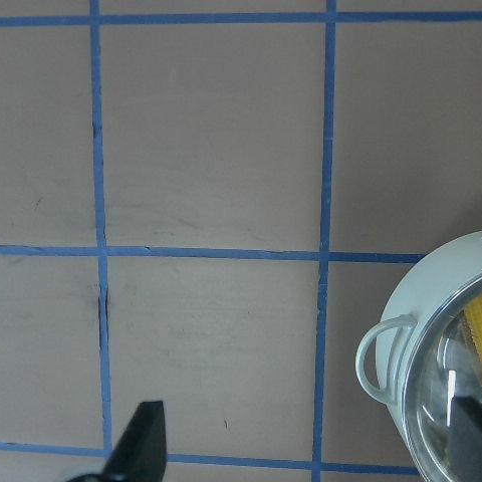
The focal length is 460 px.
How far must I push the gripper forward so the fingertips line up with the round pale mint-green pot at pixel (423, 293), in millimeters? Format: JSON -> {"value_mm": 225}
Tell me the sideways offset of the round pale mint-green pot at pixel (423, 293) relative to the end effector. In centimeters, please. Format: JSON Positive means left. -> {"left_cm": -11.7}
